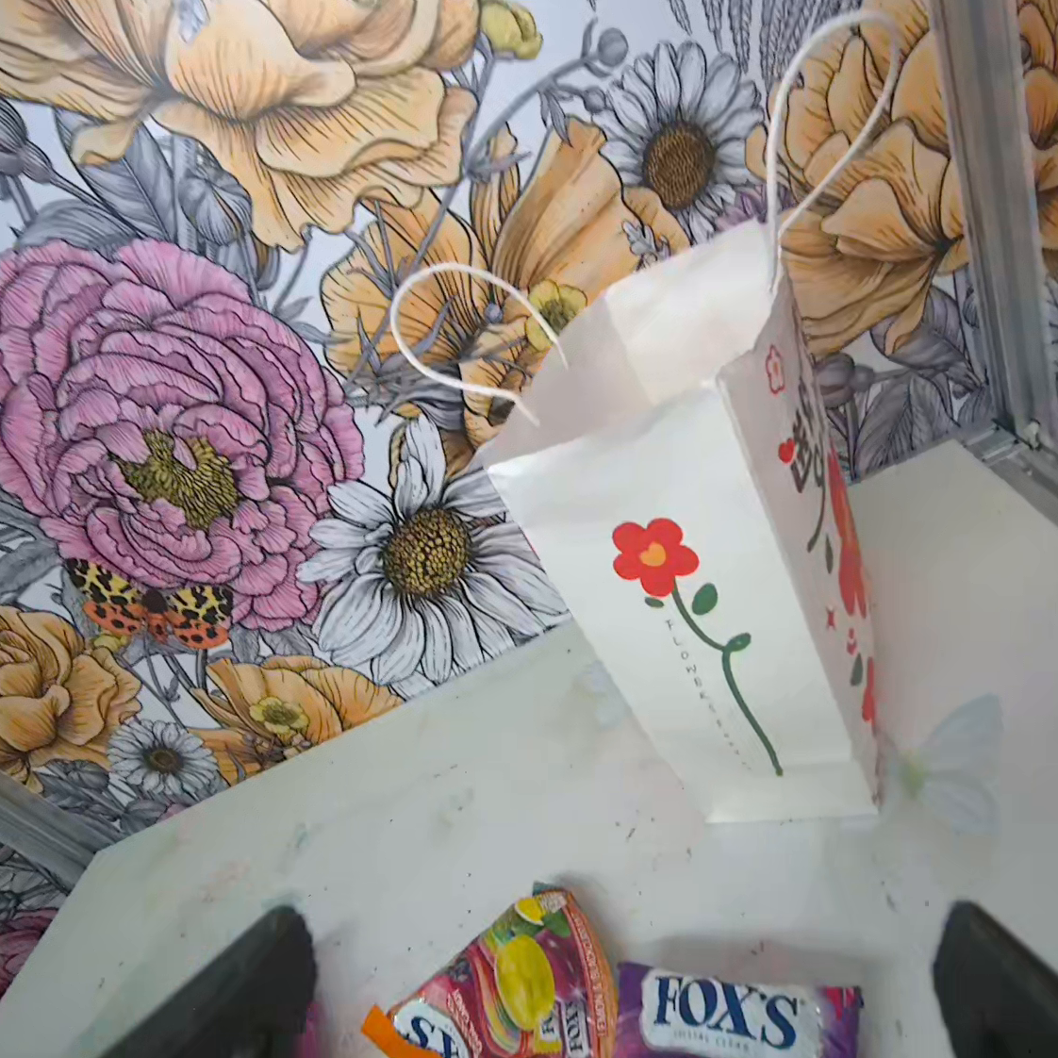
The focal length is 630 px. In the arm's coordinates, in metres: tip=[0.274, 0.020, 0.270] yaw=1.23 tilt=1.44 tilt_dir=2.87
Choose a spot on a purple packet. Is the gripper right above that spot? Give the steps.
Purple packet: at (717, 1045)
Going straight down, the gripper lands: below the image
Offset right in the image ≈ -0.059 m
Offset up in the image ≈ 0.067 m
Image right, in the arm's axes = (cos(yaw), sin(yaw)) = (cos(1.23), sin(1.23)) = (0.334, 0.942)
Image up, in the arm's axes = (-sin(yaw), cos(yaw)) = (-0.942, 0.334)
Move = offset right × image right + offset up × image up = -0.059 × (0.334, 0.942) + 0.067 × (-0.942, 0.334) = (-0.083, -0.033) m
Target = tip + move = (0.274, 0.020) + (-0.083, -0.033) = (0.191, -0.013) m
Length of the move = √((-0.083)² + (-0.033)²) = 0.089 m
Lined up (within 0.02 m)? 0.089 ≥ 0.02, so no
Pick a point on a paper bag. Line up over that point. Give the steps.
Paper bag: at (672, 487)
Going straight down, the gripper lands: below the image
Offset right in the image ≈ 0.009 m
Offset up in the image ≈ 0.184 m
Image right, in the arm's axes = (cos(yaw), sin(yaw)) = (cos(1.23), sin(1.23)) = (0.334, 0.942)
Image up, in the arm's axes = (-sin(yaw), cos(yaw)) = (-0.942, 0.334)
Move = offset right × image right + offset up × image up = 0.009 × (0.334, 0.942) + 0.184 × (-0.942, 0.334) = (-0.170, 0.070) m
Target = tip + move = (0.274, 0.020) + (-0.170, 0.070) = (0.104, 0.090) m
Length of the move = √((-0.170)² + 0.070²) = 0.184 m
Lined up to begin with (within 0.02 m)? 0.184 ≥ 0.02, so no
